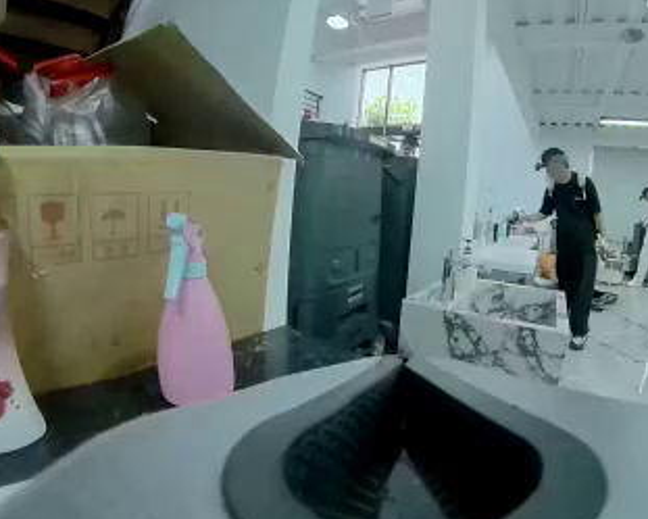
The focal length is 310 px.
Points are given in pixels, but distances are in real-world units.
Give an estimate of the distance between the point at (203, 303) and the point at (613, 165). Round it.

Approx. 5.8 meters

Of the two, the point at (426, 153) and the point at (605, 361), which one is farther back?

The point at (605, 361)

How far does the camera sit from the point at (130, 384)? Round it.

Approx. 0.4 meters

